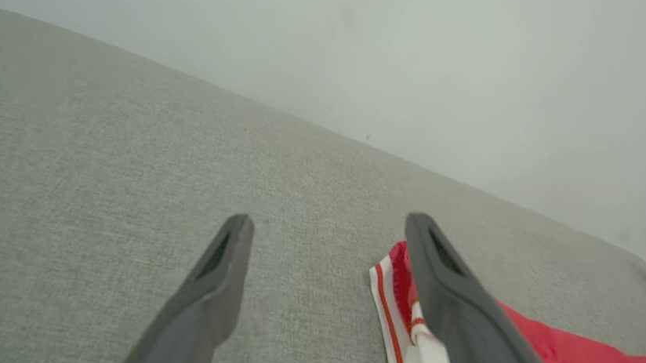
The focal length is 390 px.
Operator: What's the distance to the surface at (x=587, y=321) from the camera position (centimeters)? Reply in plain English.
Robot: The range from the camera to the surface at (x=587, y=321) is 32.1 centimeters.
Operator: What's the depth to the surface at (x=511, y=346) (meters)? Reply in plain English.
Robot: The distance from the camera to the surface at (x=511, y=346) is 0.065 meters.
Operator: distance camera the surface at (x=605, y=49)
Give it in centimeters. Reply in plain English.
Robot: The surface at (x=605, y=49) appears at a camera distance of 66.3 centimeters.
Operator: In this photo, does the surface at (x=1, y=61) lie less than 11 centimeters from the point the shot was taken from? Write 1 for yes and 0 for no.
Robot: 0
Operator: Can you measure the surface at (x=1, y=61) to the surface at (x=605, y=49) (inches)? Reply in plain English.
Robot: The segment joining the surface at (x=1, y=61) and the surface at (x=605, y=49) has a length of 33.2 inches.
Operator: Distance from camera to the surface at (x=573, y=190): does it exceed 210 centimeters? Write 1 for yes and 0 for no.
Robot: 0
